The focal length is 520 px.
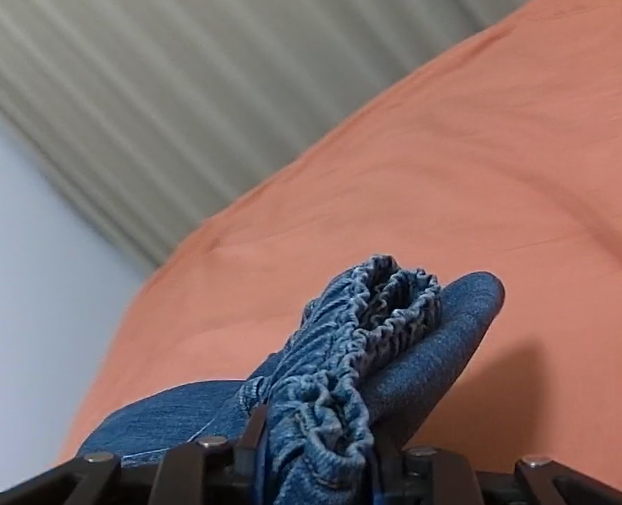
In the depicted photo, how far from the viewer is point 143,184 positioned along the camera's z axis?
5.564 ft

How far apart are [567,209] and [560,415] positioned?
19.0 cm

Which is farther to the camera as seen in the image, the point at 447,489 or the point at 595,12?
the point at 595,12

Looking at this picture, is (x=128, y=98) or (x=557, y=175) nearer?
(x=557, y=175)

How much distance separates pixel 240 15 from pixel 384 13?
0.41m

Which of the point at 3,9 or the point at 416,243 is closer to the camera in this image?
the point at 416,243

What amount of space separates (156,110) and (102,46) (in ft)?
0.92

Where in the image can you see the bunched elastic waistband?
(381, 317)

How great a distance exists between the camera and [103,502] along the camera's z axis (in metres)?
0.07

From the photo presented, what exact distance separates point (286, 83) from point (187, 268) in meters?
0.73

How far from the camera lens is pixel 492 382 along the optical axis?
0.31 m

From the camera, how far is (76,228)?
66.81 inches

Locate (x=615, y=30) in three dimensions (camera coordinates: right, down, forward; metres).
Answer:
(0.363, -0.279, 0.510)

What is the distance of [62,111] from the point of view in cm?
157.0

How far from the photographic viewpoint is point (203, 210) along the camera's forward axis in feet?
5.63

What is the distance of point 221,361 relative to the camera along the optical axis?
0.60m

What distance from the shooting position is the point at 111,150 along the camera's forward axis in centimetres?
164.3

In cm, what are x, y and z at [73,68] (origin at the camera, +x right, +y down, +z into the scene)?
(-76.7, -60.7, 148.9)
